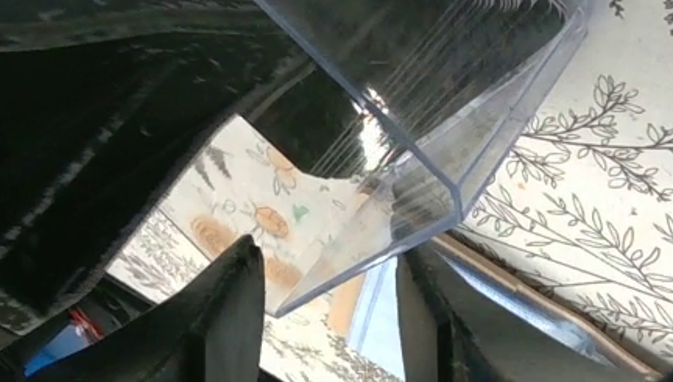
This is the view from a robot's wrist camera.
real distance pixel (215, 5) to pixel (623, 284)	0.134 metres
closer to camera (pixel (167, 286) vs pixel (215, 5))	pixel (215, 5)
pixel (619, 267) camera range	0.183 metres
